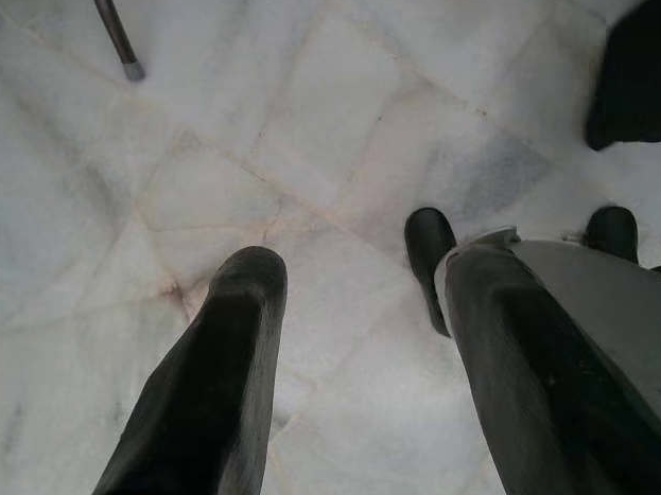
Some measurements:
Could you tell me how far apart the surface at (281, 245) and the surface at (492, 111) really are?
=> Looks like 35.9 centimetres.
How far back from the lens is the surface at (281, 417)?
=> 64.5 centimetres from the camera.
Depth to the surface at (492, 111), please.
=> Estimated at 60.2 centimetres.
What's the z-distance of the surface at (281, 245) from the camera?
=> Maybe 63.1 centimetres.
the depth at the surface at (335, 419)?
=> It's roughly 64.0 centimetres from the lens.
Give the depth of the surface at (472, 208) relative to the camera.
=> It's 61.5 centimetres away.
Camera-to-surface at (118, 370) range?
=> The surface at (118, 370) sits about 66.1 centimetres away.
